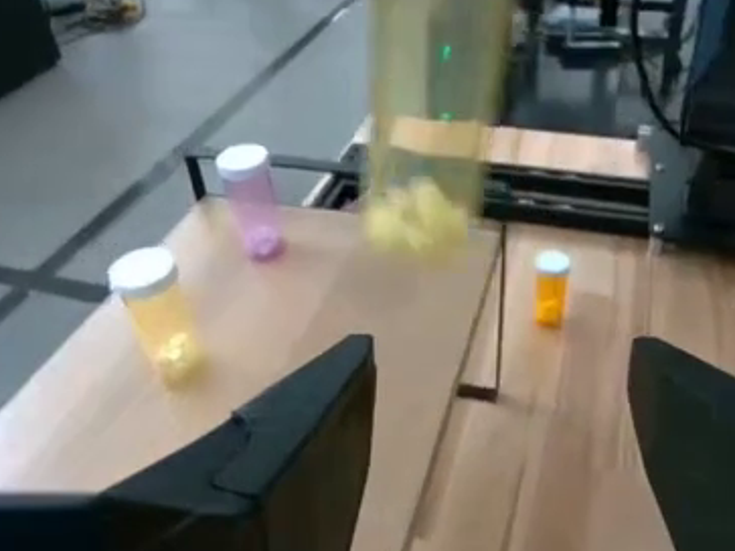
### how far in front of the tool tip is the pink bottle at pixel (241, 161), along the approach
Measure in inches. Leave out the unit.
9.4

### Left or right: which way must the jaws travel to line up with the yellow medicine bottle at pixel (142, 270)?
left

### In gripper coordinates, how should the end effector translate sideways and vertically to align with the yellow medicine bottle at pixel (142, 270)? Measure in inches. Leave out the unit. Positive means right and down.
(-5.5, 1.7)

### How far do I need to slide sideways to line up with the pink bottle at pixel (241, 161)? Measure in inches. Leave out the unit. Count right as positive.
-4.8

